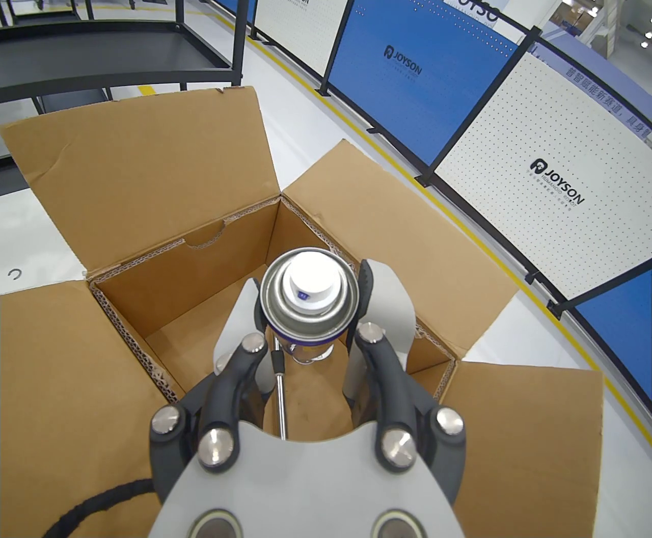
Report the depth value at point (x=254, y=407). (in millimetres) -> About 77 millimetres from the camera.
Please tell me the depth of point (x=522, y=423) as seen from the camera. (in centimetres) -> 17.4 centimetres.
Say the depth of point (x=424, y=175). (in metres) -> It's 2.020 metres away.
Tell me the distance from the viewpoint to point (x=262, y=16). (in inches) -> About 95.8 inches from the camera.
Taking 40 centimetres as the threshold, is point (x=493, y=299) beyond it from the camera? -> no
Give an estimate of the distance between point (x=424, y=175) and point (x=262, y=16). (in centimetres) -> The distance is about 248.9 centimetres.
